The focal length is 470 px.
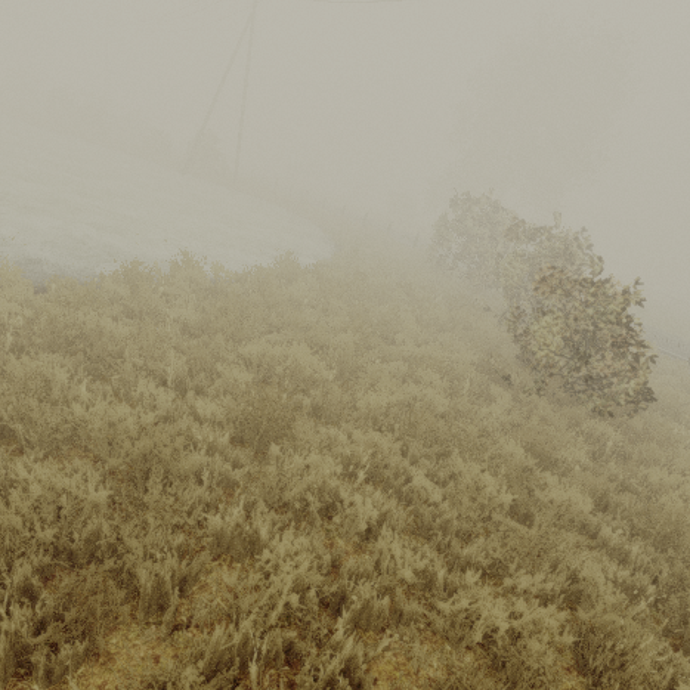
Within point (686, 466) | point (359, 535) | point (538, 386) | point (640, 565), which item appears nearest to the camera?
point (359, 535)

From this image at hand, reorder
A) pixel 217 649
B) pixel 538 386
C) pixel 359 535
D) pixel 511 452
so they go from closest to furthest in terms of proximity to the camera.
pixel 217 649 < pixel 359 535 < pixel 511 452 < pixel 538 386

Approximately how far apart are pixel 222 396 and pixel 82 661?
2.95m

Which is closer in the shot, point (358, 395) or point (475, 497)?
point (475, 497)

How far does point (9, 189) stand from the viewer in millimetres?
15188

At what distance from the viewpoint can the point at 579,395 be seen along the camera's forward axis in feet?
26.6

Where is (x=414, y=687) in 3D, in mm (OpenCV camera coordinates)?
(468, 2302, 2952)

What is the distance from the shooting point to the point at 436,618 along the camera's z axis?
10.7ft

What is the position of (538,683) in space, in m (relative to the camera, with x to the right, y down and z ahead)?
(1.27, 2.21, 2.87)

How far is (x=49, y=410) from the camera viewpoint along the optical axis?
4.18 metres

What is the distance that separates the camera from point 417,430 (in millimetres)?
5604

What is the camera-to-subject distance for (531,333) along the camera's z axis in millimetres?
8739

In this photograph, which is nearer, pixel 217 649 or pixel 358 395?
pixel 217 649

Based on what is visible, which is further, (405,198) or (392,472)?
(405,198)

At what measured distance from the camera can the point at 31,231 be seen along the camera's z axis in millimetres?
11385

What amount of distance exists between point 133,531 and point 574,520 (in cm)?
445
